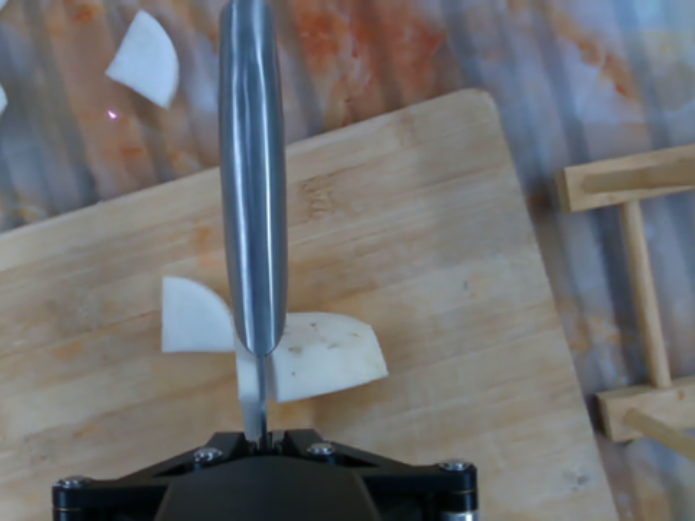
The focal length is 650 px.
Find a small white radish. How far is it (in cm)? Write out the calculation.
Pixel: (144, 65)
Edge pixels: (136, 91), (166, 34)
Size in pixels = √((166 − 136)² + (91 − 34)²) = 64 px
Real size ≈ 3.2 cm
Depth = focal length × real size ÷ size in pixels = 650 × 3.2 ÷ 64 = 32.5 cm
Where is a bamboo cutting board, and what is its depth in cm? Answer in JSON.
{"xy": [25, 391], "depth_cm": 32.0}
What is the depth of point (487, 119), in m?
0.309
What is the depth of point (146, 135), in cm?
33.1
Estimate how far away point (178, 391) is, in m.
0.317
